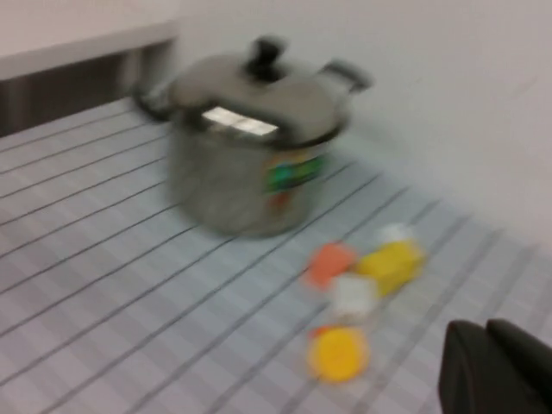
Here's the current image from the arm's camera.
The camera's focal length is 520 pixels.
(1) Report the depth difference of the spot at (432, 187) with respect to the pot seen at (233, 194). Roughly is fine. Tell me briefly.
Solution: Close to 0.22 m.
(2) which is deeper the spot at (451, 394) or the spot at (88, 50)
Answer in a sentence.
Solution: My answer is the spot at (88, 50).
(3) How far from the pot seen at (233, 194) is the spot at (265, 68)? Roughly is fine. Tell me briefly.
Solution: About 0.16 m.
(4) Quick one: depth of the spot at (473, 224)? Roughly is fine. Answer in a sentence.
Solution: I'd say 0.74 m.
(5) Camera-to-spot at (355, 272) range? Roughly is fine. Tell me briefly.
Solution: 0.57 m from the camera.
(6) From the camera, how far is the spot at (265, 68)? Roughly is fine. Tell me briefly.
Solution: Somewhere near 0.61 m.
